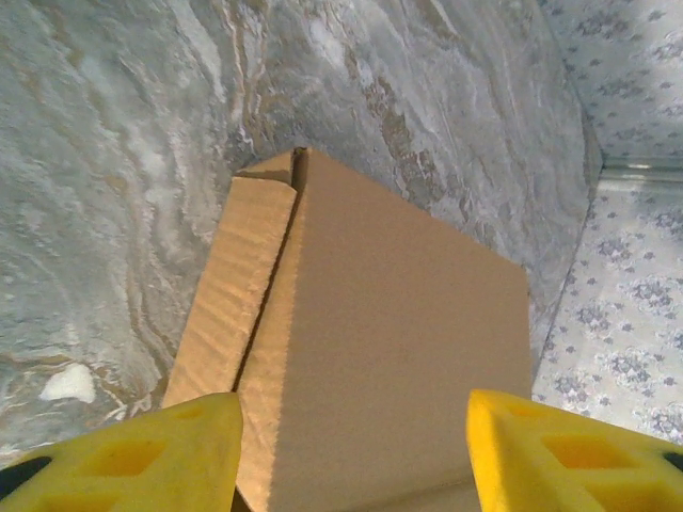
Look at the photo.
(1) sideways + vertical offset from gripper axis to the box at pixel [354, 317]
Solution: Go 1 mm to the right and 37 mm down.
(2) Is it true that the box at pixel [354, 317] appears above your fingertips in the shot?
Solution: Yes.
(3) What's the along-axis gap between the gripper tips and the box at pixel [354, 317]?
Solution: The box at pixel [354, 317]: 95 mm.
